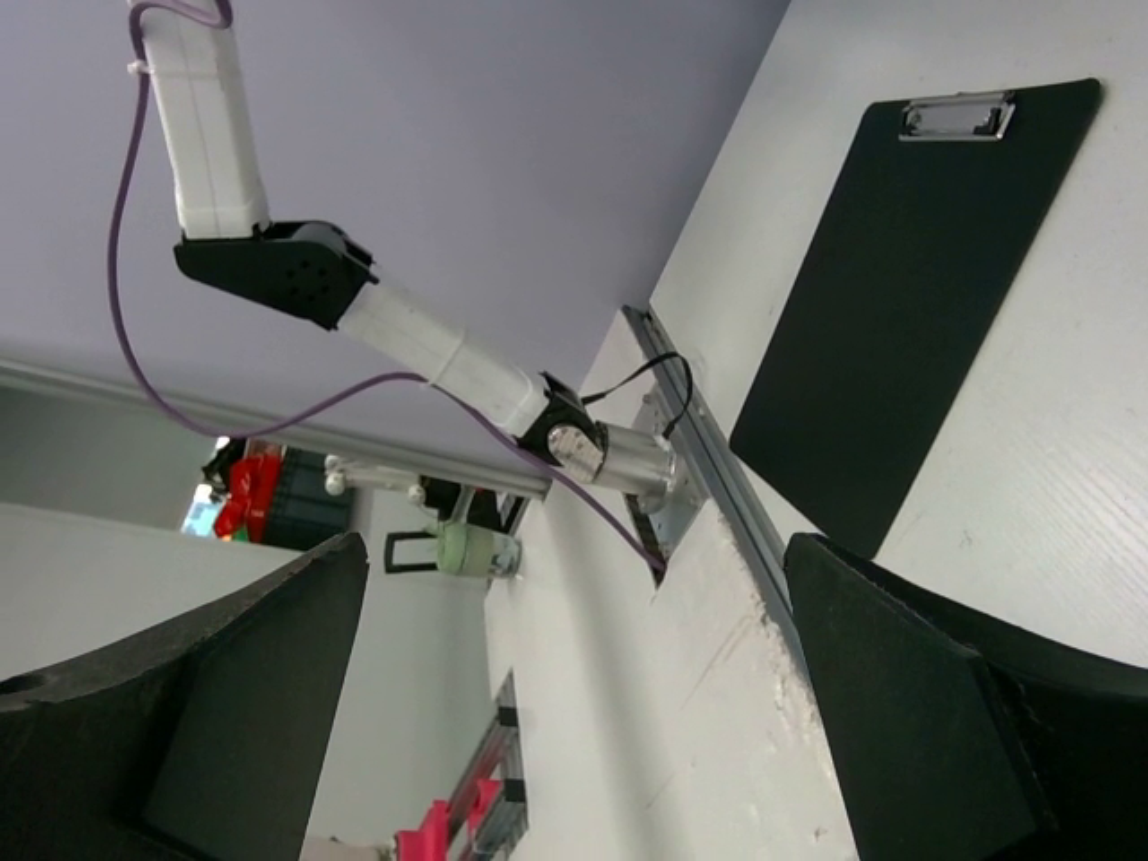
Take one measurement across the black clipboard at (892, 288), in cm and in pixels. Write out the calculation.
Actual size ≈ 30.3 cm
Endpoints: (788, 499), (989, 94)
Size in the image = √((989 − 788)² + (499 − 94)²) = 452 px
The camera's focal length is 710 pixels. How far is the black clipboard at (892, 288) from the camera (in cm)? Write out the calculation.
Distance from the camera = focal length × actual size / size in the image = 710 × 30.3 / 452 = 47.6 cm
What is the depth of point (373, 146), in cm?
78.5
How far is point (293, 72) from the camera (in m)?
0.73
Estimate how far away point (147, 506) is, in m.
3.15
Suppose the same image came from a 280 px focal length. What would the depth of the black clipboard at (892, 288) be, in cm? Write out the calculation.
Distance from the camera = focal length × actual size / size in the image = 280 × 30.3 / 452 = 18.8 cm
